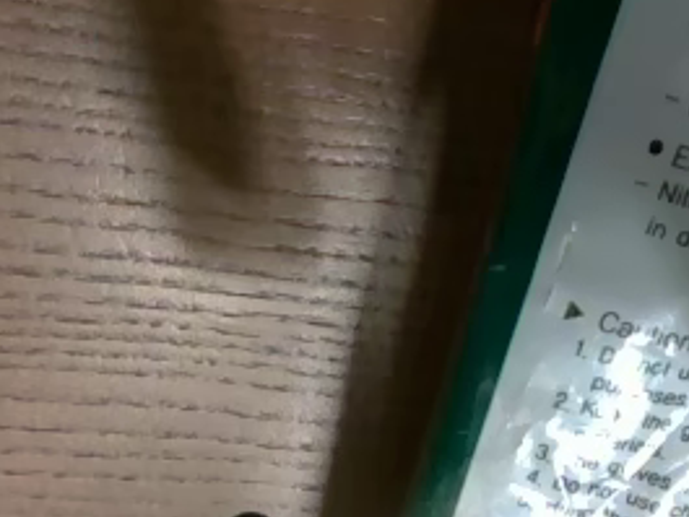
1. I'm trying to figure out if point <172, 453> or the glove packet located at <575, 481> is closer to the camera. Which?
the glove packet located at <575, 481>
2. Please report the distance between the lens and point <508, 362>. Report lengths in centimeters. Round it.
~10 centimeters
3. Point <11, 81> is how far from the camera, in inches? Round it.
~5 inches
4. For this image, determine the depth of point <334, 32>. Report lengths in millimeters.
~114 millimeters
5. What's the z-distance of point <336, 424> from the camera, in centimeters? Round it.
~14 centimeters
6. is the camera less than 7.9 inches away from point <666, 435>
yes
